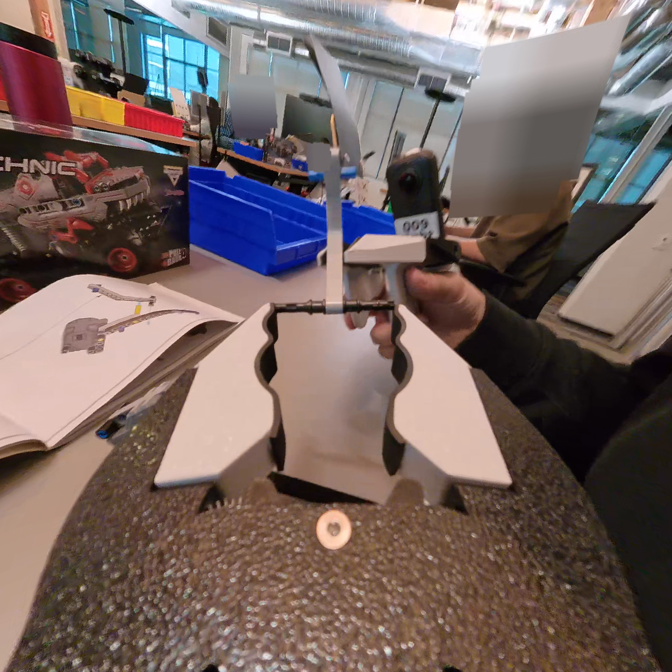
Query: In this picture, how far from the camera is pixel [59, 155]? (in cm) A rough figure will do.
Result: Close to 24 centimetres.
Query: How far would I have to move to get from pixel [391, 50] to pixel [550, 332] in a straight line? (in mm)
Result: roughly 6440 millimetres
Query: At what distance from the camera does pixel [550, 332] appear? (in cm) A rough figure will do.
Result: It's about 29 centimetres away.
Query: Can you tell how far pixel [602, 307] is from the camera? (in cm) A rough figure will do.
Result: Estimated at 319 centimetres.
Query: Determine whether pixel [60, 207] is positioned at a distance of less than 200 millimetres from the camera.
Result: no
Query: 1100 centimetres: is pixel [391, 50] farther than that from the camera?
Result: no
